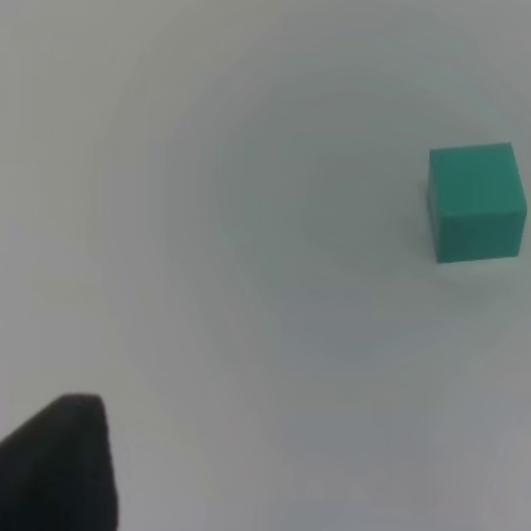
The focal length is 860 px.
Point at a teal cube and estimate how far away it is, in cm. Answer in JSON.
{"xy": [478, 201], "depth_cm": 39.4}
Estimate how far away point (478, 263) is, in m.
0.42
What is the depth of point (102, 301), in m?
0.42
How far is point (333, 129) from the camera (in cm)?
47.6
